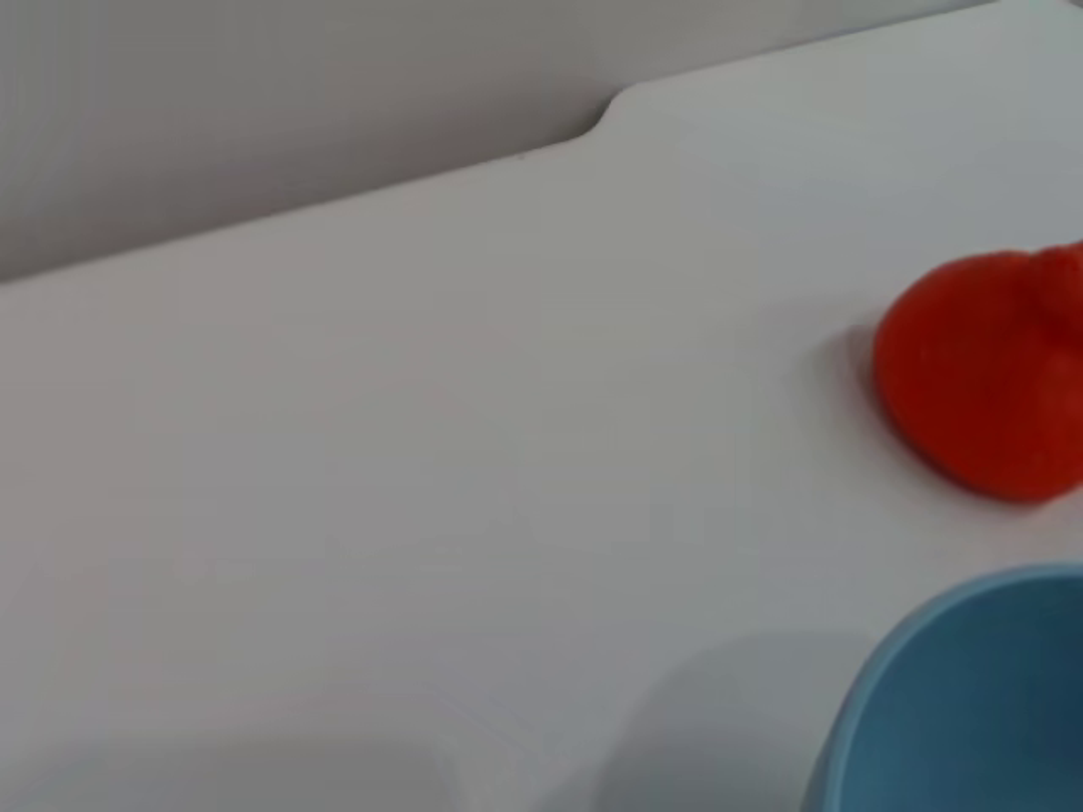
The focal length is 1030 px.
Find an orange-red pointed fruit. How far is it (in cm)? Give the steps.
Position in the image: (989, 393)
Opposite edges: (977, 256), (977, 493)
Apparent span = 493 - 256 = 237 px
Actual span: about 7.8 cm
Depth = focal length * actual span / apparent span = 1030 * 7.8 / 237 = 33.9 cm
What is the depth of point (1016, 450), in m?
0.323
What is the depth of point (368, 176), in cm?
40.5
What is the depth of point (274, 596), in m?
0.264
